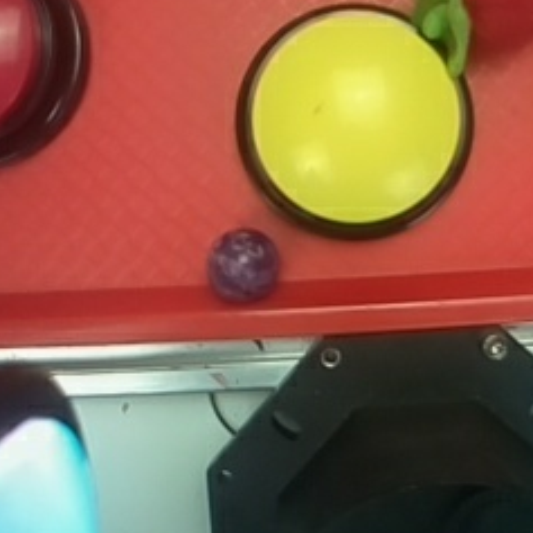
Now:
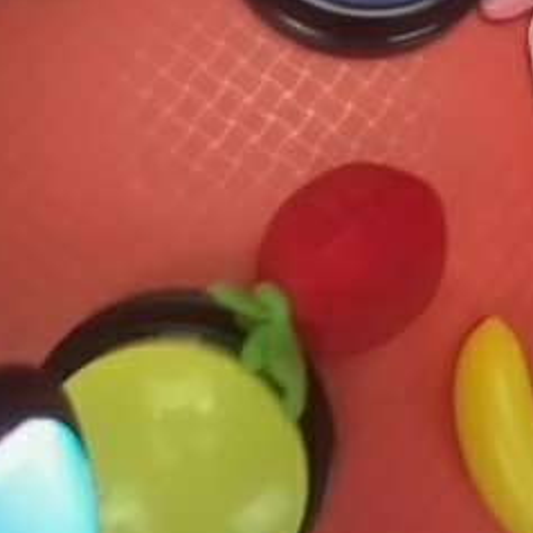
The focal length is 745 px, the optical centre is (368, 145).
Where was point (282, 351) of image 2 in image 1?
[454, 20]
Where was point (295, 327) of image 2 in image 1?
[465, 3]
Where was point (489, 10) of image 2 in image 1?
out of view
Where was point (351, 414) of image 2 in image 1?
[485, 117]
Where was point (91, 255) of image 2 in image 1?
out of view
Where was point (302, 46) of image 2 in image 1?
out of view
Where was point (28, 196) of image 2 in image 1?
out of view
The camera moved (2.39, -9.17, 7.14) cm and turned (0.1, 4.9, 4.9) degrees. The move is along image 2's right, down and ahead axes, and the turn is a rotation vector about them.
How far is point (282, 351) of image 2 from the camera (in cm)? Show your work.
In image 1: (454, 20)
Lens distortion: small
Corrected for the turn = (454, 20) rotated by (-0.1, -4.9, -4.9) degrees = (379, 18)
Parallax in y = 18 − 351 = -333 px
Pixels from centre = 18 − 145 = -127 px
Depth = (focal length × move down − pixels from centre × move ahead) ÷ parallax = (745 × (-9.17) − (-127) × 7.14) ÷ (-333) = (-6831.65 − (-906.78)) ÷ (-333) = -5924.87 ÷ (-333) = 17.8 cm
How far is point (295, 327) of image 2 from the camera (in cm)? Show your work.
In image 1: (465, 3)
Lens distortion: small
Corrected for the turn = (465, 3) rotated by (-0.1, -4.9, -4.9) degrees = (389, 0)
Parallax in y = 0 − 327 = -327 px
Pixels from centre = 0 − 145 = -145 px
Depth = (focal length × move down − pixels from centre × move ahead) ÷ parallax = (745 × (-9.17) − (-145) × 7.14) ÷ (-327) = (-6831.65 − (-1035.3)) ÷ (-327) = -5796.35 ÷ (-327) = 17.7 cm
